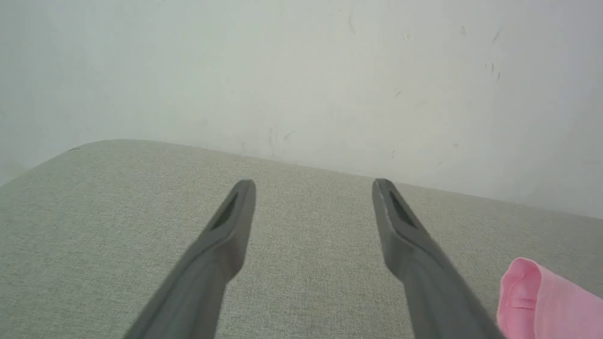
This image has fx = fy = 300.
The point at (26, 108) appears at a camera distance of 0.651 metres.
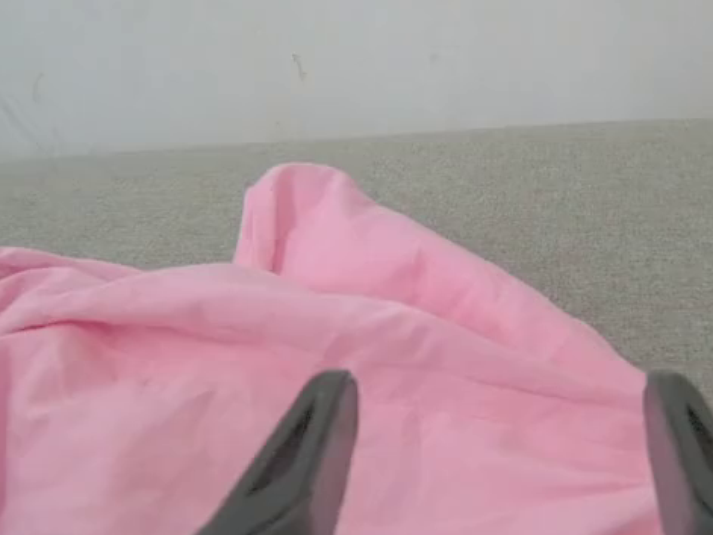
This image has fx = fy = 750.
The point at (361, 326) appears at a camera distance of 0.199 metres.
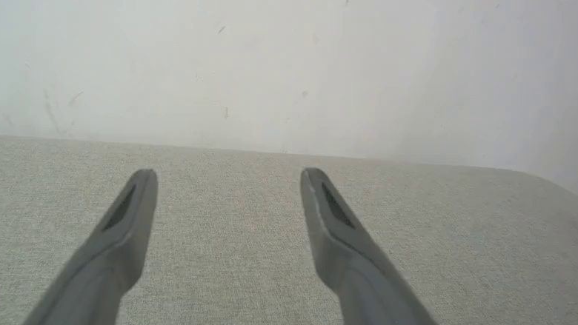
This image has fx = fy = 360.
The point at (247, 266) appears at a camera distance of 0.268 metres.
